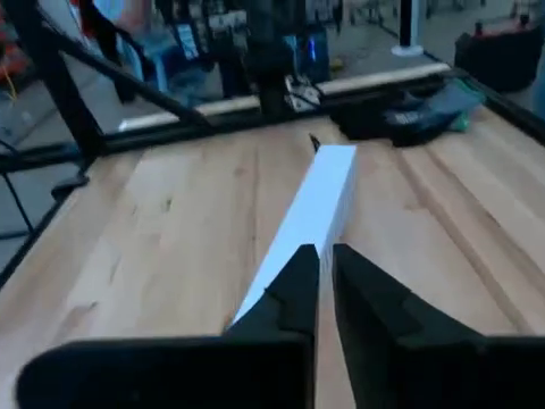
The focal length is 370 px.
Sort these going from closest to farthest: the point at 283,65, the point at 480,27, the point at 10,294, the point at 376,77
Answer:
1. the point at 10,294
2. the point at 283,65
3. the point at 376,77
4. the point at 480,27

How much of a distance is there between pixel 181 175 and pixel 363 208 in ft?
1.00

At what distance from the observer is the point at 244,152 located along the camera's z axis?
62.7cm

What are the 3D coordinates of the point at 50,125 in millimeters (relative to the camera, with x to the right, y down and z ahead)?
(-1934, -690, 3329)

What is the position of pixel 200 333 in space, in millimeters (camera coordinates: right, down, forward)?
(-65, 118, 340)

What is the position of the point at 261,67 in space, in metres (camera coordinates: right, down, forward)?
(-0.018, -0.236, 0.638)

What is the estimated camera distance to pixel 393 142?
55.9cm

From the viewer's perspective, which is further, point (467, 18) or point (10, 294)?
point (467, 18)

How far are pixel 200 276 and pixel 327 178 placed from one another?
0.18m

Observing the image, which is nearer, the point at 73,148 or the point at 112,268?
the point at 112,268

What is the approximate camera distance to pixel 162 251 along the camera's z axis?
1.488 ft

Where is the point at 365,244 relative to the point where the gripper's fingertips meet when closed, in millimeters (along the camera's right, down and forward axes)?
(83, 25, 286)

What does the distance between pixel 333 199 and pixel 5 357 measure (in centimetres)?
35.3

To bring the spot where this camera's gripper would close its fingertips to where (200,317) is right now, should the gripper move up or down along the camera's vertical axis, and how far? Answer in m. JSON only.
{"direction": "down", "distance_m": 0.089}

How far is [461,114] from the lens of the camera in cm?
55.9

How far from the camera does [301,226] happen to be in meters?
0.35

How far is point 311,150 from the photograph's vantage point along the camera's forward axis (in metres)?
0.59

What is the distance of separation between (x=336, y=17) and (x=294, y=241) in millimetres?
359

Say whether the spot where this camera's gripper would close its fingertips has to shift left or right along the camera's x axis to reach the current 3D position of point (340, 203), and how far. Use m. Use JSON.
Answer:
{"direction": "right", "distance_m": 0.055}

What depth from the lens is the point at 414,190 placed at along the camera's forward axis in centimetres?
45.8

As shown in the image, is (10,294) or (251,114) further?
(251,114)

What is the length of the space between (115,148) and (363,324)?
737 mm

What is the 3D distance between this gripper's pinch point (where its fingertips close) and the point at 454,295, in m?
0.26

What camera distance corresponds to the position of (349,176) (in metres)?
0.43

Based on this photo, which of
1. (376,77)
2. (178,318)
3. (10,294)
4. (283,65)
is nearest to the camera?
(178,318)

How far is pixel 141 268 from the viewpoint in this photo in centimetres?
43.5

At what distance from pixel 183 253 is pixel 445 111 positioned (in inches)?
17.76
